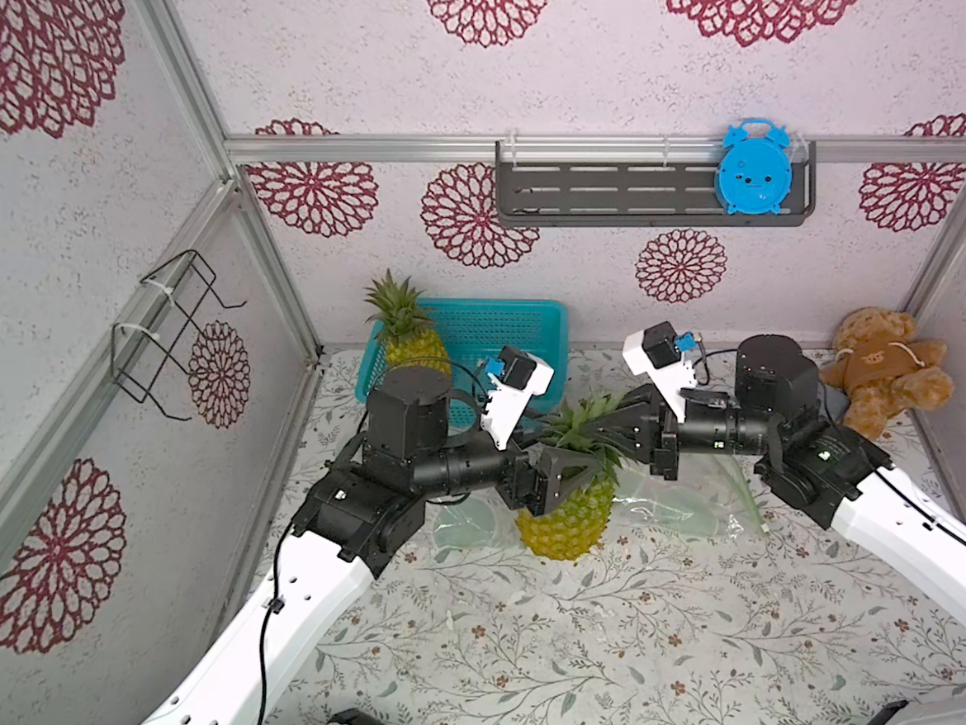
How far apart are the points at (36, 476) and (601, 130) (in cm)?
82.6
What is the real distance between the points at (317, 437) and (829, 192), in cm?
98.2
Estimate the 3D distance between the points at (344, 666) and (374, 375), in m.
0.478
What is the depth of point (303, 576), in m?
0.458
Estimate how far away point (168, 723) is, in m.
0.399
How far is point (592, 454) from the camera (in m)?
0.624
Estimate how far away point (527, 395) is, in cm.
58.0
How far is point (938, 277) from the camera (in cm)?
111.7
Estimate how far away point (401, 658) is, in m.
0.857
